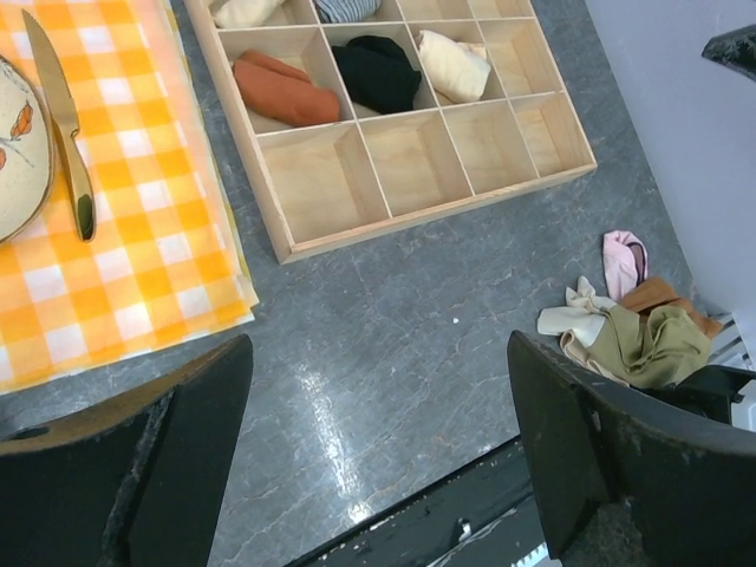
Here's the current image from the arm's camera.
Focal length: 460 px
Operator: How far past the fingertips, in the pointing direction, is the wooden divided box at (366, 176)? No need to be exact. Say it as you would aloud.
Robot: thirty-one centimetres
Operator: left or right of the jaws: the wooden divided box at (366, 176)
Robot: left
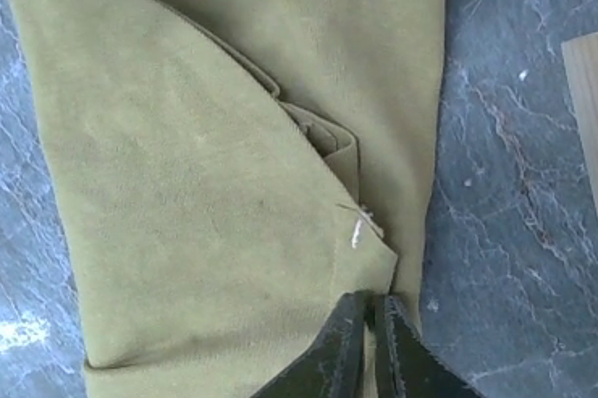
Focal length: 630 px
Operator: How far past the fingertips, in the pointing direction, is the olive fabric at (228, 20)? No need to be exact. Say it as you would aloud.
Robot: five centimetres
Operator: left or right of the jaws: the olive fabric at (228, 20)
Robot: left
